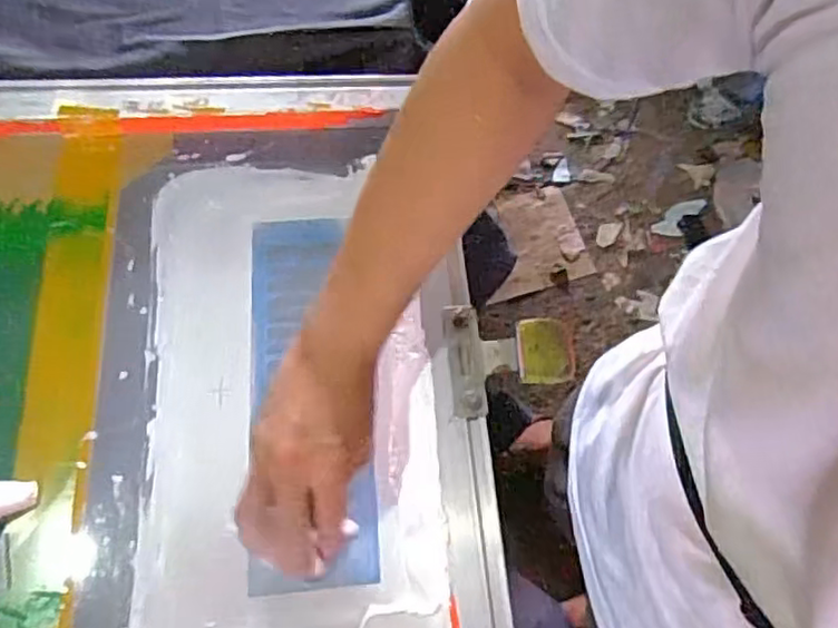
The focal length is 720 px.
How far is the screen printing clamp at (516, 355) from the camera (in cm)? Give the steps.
Edges: (448, 363), (575, 363)
Actual size ≈ 9.2 cm
Apparent size = 575 − 448 = 127 px
Distance = focal length × actual size ÷ apparent size = 720 × 9.2 ÷ 127 = 52.2 cm
